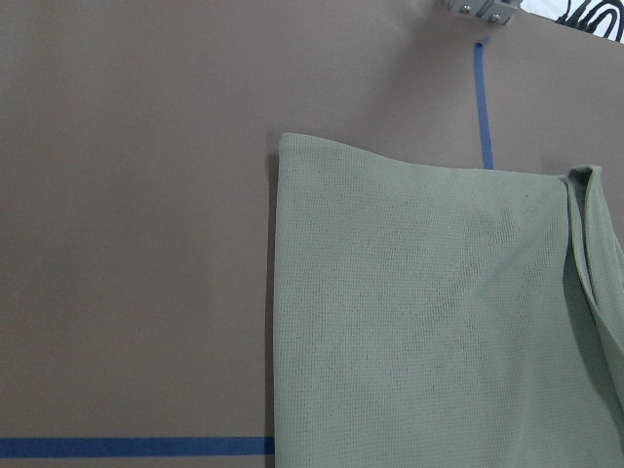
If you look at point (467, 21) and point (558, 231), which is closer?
point (558, 231)

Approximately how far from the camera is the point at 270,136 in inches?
13.10

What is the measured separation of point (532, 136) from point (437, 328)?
214mm

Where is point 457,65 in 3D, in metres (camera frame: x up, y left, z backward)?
(0.155, -0.132, -0.411)

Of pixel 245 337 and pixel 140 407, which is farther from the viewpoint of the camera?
pixel 245 337

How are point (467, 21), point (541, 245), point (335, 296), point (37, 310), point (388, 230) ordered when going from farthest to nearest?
point (467, 21) > point (541, 245) > point (388, 230) > point (335, 296) > point (37, 310)

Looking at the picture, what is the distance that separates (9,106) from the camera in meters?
0.284

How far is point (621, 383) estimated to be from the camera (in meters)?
0.350

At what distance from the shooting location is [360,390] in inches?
11.40

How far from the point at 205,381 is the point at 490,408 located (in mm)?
196

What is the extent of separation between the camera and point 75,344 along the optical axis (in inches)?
10.07

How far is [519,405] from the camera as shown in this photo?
12.70 inches

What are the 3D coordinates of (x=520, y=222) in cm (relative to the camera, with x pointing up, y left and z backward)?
(1.1, -17.0, -37.0)

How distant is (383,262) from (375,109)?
0.130m

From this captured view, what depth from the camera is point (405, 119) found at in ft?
1.231

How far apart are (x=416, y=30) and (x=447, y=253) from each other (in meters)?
0.209

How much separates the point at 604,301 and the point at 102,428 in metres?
0.376

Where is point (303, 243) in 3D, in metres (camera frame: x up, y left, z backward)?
(-0.004, 0.006, -0.311)

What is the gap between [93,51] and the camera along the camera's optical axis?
0.311 meters

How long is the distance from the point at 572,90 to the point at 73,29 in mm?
446

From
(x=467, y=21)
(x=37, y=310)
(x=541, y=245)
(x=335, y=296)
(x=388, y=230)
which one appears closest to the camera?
(x=37, y=310)

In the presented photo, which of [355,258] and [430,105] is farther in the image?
[430,105]

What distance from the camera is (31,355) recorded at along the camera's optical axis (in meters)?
0.248
